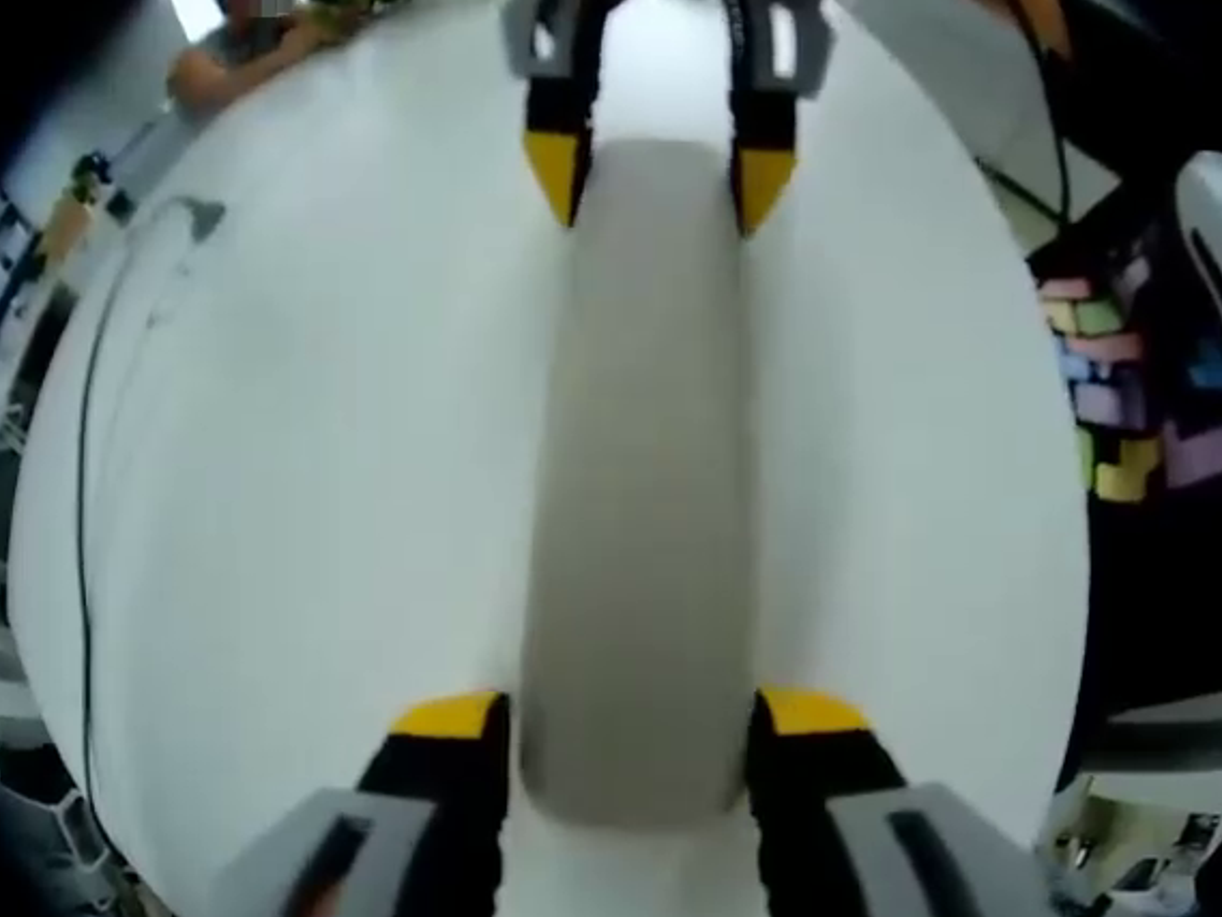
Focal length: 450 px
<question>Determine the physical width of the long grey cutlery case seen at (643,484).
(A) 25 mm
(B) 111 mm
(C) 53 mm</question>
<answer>C</answer>
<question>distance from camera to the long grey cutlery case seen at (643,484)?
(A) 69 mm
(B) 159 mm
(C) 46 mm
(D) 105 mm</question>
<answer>D</answer>
